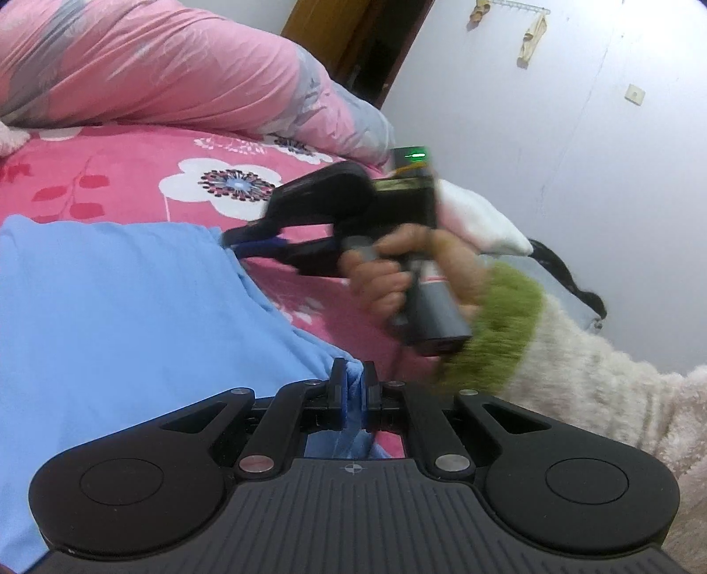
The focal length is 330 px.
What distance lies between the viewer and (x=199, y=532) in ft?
0.14

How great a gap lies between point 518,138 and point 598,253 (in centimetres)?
63.1

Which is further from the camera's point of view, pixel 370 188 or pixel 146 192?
pixel 146 192

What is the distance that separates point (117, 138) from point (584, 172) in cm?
153.7

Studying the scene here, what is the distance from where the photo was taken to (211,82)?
52.6cm

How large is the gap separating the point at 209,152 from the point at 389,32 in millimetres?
2153

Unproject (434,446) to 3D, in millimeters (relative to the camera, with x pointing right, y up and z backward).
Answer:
(18, -36, -70)

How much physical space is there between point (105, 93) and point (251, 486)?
682mm

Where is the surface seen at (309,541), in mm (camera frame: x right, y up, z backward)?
(-8, -42, -44)

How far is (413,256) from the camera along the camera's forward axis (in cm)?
25.5

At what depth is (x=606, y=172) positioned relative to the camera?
3.282 feet

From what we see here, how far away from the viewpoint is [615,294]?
1023 mm

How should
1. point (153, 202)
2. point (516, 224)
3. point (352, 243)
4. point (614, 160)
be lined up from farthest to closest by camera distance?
point (516, 224), point (614, 160), point (153, 202), point (352, 243)

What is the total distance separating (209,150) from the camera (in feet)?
1.79

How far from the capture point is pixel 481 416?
0.08 m

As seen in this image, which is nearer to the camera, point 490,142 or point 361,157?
point 361,157

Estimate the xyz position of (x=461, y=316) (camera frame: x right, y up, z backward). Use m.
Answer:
(0.073, -0.017, -0.222)

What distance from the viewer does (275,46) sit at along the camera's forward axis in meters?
0.59

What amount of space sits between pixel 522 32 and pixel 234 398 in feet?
6.28

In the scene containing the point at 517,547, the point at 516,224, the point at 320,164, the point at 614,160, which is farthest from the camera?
the point at 516,224

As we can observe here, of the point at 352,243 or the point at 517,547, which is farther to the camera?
the point at 352,243

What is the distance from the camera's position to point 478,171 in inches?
57.54

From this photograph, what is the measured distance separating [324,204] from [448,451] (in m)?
0.22
